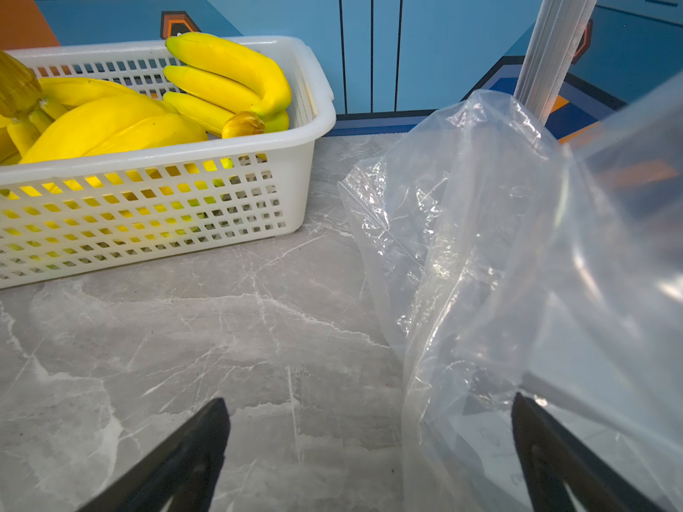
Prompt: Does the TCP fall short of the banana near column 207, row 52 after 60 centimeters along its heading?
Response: Nope.

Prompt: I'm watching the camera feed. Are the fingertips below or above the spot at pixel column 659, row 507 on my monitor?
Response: The fingertips appear above the spot at pixel column 659, row 507 in the image.

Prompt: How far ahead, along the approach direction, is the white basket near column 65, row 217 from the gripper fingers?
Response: Close to 10.8 centimeters.

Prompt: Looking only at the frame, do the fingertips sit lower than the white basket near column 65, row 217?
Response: Yep.

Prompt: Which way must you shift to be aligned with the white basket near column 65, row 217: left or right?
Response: The white basket near column 65, row 217? left.

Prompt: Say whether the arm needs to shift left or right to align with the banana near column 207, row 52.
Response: Left, I think.

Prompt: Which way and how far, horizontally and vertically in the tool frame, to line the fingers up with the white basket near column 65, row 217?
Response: It's 19.7 centimeters left and 2.3 centimeters up.

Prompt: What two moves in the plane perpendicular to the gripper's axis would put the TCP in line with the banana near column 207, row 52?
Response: You'd move 17.7 centimeters left and 12.7 centimeters up.

